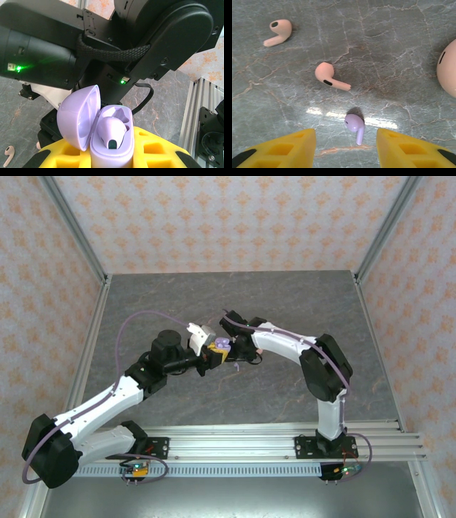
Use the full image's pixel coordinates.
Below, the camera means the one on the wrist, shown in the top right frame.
Tell me whether the hand should shift up or down, as the wrist camera sees it, to point at the round pale pink case seen at (447, 71). Answer: up
Would the gripper have to move left or right to meet the round pale pink case seen at (447, 71)? Answer: right
